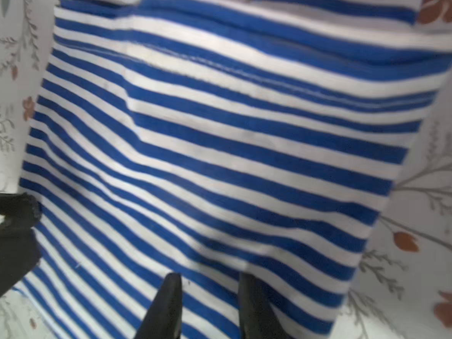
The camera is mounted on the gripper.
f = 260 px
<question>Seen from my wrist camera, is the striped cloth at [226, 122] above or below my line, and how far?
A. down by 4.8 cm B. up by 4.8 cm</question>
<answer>B. up by 4.8 cm</answer>
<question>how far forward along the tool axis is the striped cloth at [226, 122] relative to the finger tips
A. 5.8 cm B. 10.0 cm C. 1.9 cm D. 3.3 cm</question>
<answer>D. 3.3 cm</answer>
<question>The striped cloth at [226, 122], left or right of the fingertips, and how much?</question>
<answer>right by 0.8 cm</answer>
